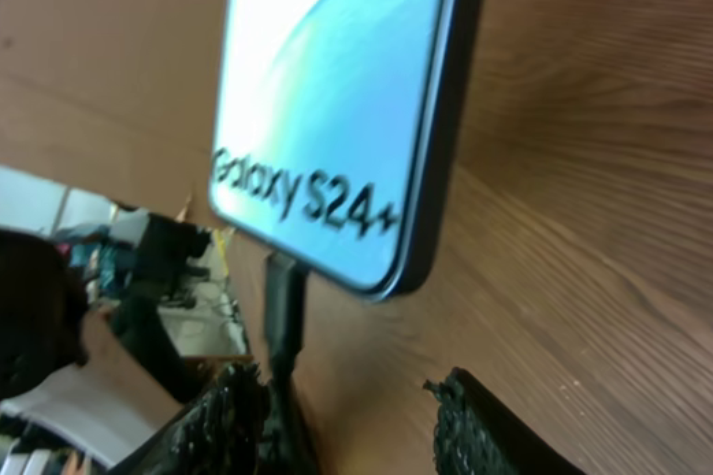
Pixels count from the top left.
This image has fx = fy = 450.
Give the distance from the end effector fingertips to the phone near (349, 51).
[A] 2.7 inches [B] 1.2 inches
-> [A] 2.7 inches
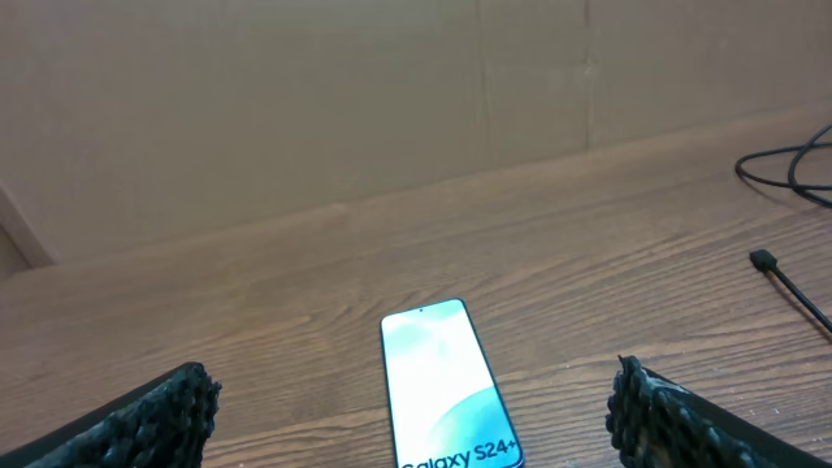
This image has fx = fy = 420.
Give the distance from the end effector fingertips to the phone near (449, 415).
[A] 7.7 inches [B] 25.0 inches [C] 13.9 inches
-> [A] 7.7 inches
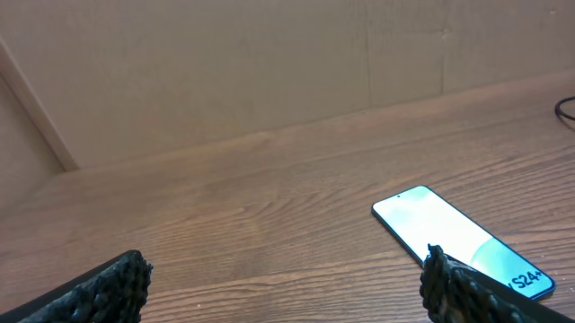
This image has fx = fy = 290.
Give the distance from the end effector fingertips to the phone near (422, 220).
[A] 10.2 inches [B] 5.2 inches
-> [A] 10.2 inches
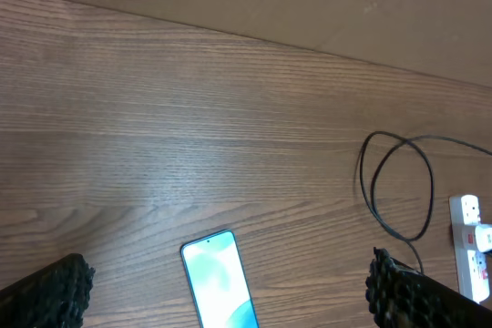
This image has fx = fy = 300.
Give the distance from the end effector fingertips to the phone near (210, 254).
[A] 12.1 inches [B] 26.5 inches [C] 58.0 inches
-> [A] 12.1 inches
